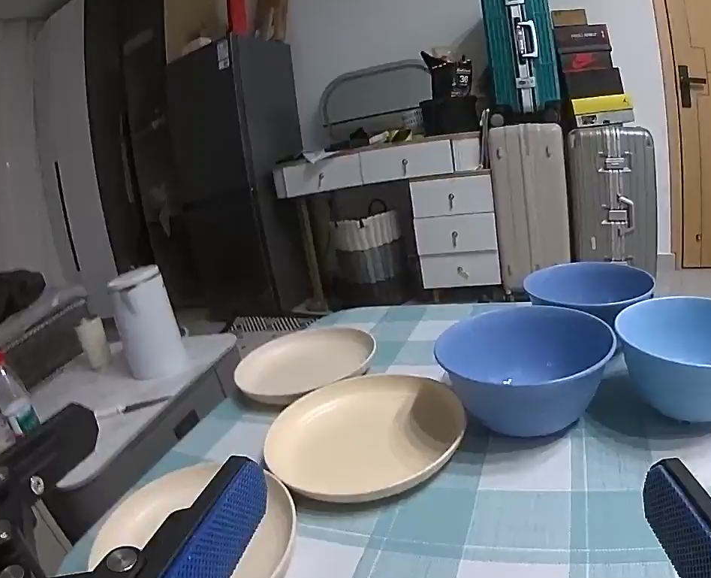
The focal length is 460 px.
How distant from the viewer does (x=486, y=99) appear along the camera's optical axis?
71.18 inches

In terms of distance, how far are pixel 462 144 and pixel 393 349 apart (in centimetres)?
136.1

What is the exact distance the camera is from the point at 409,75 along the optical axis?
82.91 inches

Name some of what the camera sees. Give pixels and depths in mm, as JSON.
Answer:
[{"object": "bowls", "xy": [522, 367], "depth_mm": 462}]

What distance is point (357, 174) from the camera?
194.6cm

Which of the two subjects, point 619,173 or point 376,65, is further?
point 376,65

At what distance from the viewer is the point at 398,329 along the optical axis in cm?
70.6

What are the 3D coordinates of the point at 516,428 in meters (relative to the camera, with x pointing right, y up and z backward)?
(0.135, -0.118, -0.362)

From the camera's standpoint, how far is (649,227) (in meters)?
1.527

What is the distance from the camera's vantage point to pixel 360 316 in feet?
2.614

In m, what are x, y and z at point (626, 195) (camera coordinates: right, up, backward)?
(1.012, 0.383, -1.522)

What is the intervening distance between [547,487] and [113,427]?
773 mm

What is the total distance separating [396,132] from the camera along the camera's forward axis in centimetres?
190.8

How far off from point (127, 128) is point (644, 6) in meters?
2.851

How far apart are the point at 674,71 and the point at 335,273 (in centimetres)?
198.2

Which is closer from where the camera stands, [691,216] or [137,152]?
[691,216]

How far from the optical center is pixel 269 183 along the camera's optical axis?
2219 millimetres

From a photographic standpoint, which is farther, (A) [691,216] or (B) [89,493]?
(A) [691,216]
